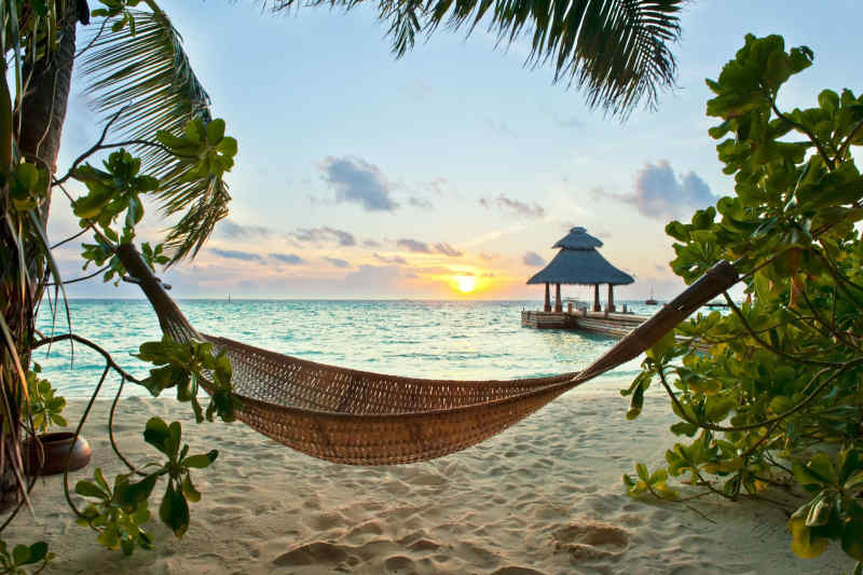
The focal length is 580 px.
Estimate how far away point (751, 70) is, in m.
1.53
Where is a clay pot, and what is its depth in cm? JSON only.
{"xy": [57, 453], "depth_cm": 291.8}
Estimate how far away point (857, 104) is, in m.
1.69
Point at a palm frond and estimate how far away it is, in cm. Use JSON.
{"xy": [152, 109], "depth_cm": 413.1}
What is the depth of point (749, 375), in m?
2.16
